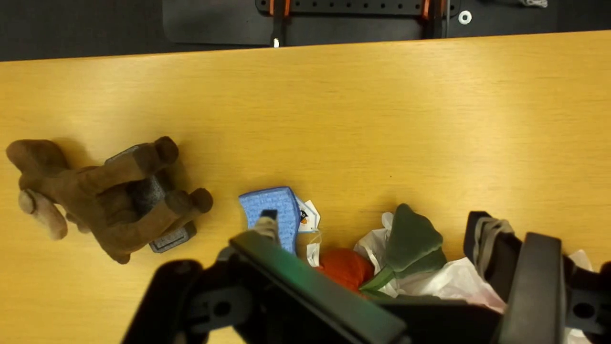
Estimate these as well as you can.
Need depth of point column 223, row 88 from the camera.
Answer:
417 mm
So how far away from us is point column 397, row 269 in this picture?
Answer:
381 mm
Now find how far point column 378, row 283 is from point column 569, row 127.
Answer:
287 mm
Let me know the depth of point column 541, row 59.
Answer:
398 mm
What's the depth to point column 493, row 138?
Answer:
413 mm
